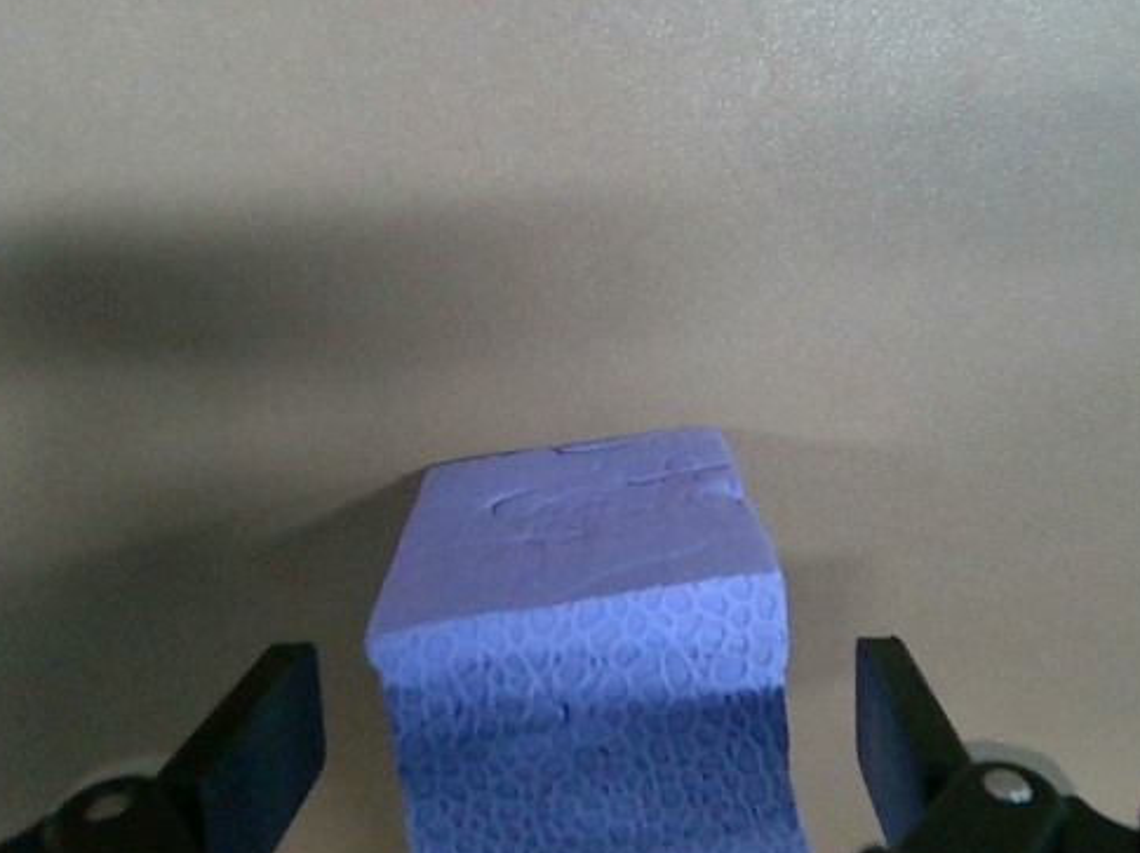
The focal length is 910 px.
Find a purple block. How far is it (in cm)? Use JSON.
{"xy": [581, 623], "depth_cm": 12.2}
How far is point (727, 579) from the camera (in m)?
0.124
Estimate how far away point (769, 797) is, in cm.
12.9
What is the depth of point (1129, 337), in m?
0.187
